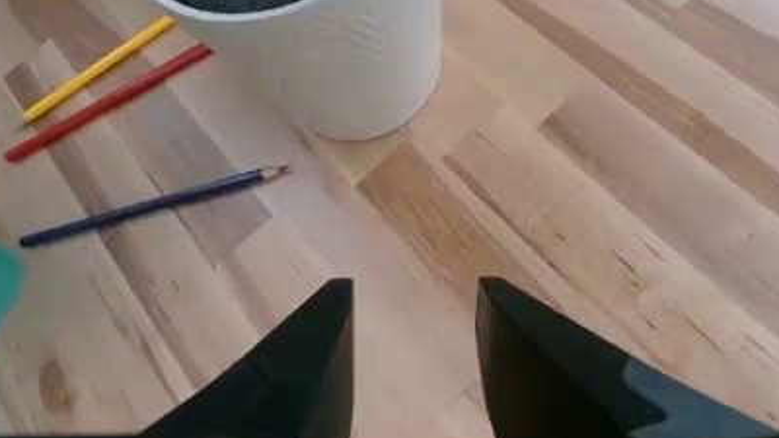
Pulling the dark pencil @ (236,183) toward the side edge of the photo it's closest to: left or right?
A: right B: left

B

In a swap of the red pencil @ (36,143) and the dark pencil @ (236,183), is the red pencil @ (36,143)'s trip across the image toward the left or right?
A: left B: right

B

Should the camera swing left or right to carry the red pencil @ (36,143) away from the centre of the view?
A: right B: left

A

On which side of the yellow pencil @ (137,45), right or left as the camera sees it, should a brace go so it doesn't tip when the gripper pulls it sideways?
A: right B: left

A

